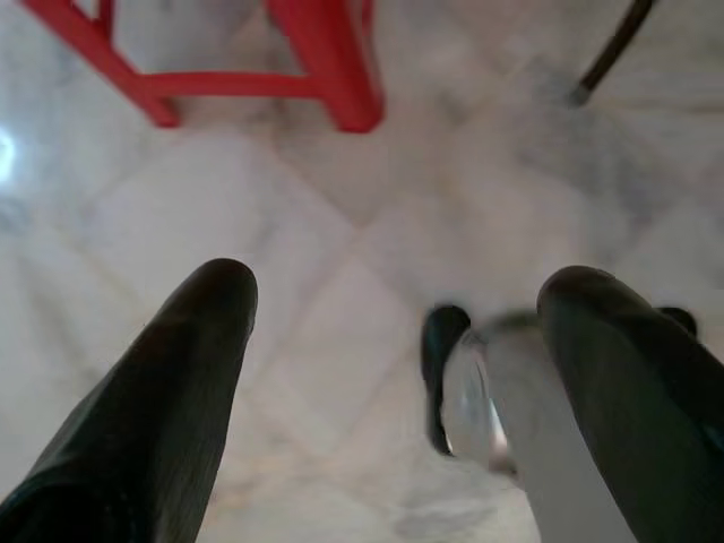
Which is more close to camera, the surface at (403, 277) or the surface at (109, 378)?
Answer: the surface at (109, 378)
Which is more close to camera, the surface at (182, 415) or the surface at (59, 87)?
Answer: the surface at (182, 415)
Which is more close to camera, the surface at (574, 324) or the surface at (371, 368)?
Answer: the surface at (574, 324)
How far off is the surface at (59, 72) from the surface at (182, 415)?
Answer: 81.3 centimetres
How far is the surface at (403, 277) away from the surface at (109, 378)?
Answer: 56.4 centimetres
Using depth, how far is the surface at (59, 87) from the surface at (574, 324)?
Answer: 81.9 centimetres
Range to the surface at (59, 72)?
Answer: 67.2 centimetres
